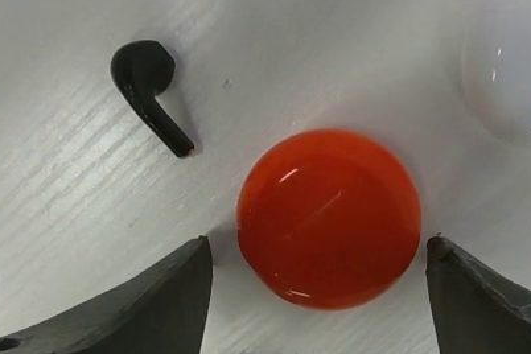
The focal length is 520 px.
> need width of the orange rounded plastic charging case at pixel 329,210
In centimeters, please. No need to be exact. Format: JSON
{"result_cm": 5}
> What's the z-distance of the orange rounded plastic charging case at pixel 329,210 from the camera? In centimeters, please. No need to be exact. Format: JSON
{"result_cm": 13}
